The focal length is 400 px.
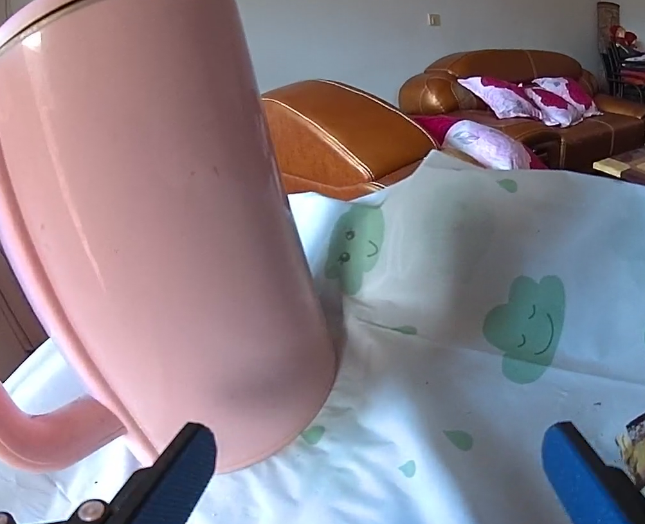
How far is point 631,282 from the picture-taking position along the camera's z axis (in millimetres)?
173

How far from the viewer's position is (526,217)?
0.687ft

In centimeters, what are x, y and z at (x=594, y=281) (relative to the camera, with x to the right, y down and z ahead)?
(15.0, 0.7, 18.1)

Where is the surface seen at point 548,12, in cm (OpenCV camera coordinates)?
(189.0, -236.4, 259.6)

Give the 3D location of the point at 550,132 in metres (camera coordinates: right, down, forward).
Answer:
(1.192, -0.748, 1.789)

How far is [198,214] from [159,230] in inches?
0.58

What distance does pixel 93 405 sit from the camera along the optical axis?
147 mm

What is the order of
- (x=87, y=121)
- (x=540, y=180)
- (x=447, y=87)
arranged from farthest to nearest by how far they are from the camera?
(x=447, y=87), (x=540, y=180), (x=87, y=121)

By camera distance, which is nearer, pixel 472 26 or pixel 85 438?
pixel 85 438

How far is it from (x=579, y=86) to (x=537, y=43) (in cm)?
64.0

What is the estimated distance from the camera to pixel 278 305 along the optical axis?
0.170m

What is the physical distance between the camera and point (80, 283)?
0.392 ft

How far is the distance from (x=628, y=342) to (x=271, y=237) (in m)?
0.194

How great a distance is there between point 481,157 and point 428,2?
183.5 centimetres

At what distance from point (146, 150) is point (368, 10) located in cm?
250.6

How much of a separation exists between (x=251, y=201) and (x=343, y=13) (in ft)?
7.809

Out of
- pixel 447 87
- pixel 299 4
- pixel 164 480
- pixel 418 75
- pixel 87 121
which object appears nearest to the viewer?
pixel 164 480

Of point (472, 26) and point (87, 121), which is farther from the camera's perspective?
point (472, 26)

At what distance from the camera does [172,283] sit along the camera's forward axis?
0.437 feet

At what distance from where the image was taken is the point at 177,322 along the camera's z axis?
13.9 cm

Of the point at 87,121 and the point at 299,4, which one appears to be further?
the point at 299,4

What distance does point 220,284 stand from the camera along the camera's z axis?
145mm

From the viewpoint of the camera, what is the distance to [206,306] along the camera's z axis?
0.143 metres
